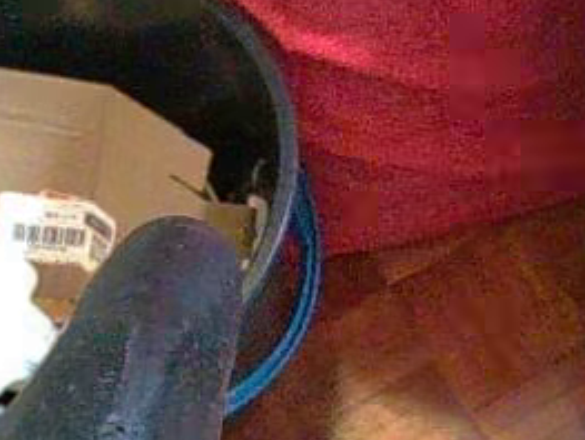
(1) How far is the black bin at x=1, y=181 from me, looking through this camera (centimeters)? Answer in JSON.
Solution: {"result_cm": 63.9}
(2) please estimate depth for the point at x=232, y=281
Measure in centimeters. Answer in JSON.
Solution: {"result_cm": 10.0}
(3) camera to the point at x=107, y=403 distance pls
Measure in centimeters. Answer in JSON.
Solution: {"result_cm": 6.8}
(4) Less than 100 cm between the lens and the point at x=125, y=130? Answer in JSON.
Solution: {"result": true}
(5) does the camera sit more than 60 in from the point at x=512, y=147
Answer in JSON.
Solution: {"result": false}
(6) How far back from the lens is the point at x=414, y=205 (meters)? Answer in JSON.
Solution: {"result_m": 0.701}
